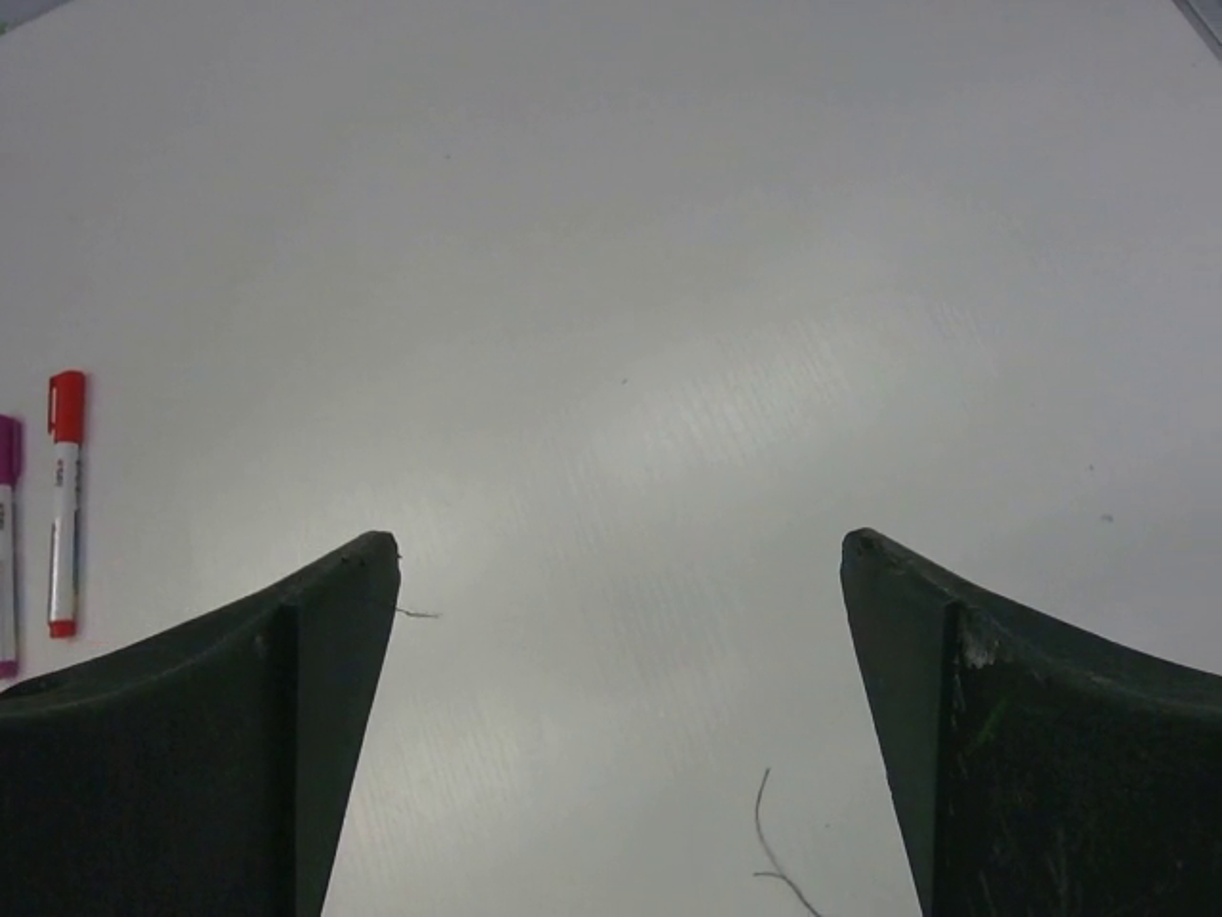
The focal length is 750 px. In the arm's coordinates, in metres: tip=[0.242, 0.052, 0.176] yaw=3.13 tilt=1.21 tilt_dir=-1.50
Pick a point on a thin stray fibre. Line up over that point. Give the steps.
Thin stray fibre: at (768, 853)
Where the gripper would land: (709, 628)
Error right in the image ≈ 0.019 m
Error up in the image ≈ -0.082 m
Image right, in the arm's axes = (cos(yaw), sin(yaw)) = (cos(3.13), sin(3.13)) = (-1.000, 0.012)
Image up, in the arm's axes = (-sin(yaw), cos(yaw)) = (-0.012, -1.000)
Move = error right * image right + error up * image up = 0.019 * (-1.000, 0.012) + (-0.082) * (-0.012, -1.000) = (-0.018, 0.082) m
New position = tip + move = (0.242, 0.052) + (-0.018, 0.082) = (0.224, 0.134) m
Distance to move = sqrt((-0.018)^2 + 0.082^2) = 0.084 m
Lined up to begin with (within 0.02 m)? 0.084 >= 0.02, so no
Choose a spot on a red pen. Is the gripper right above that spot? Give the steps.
Red pen: at (63, 501)
Where the gripper would land: (709, 628)
Error right in the image ≈ -0.325 m
Error up in the image ≈ 0.069 m
Image right, in the arm's axes = (cos(yaw), sin(yaw)) = (cos(3.13), sin(3.13)) = (-1.000, 0.012)
Image up, in the arm's axes = (-sin(yaw), cos(yaw)) = (-0.012, -1.000)
Move = error right * image right + error up * image up = -0.325 * (-1.000, 0.012) + 0.069 * (-0.012, -1.000) = (0.324, -0.073) m
New position = tip + move = (0.242, 0.052) + (0.324, -0.073) = (0.566, -0.021) m
Distance to move = sqrt(0.324^2 + (-0.073)^2) = 0.332 m
Lined up (within 0.02 m)? 0.332 >= 0.02, so no
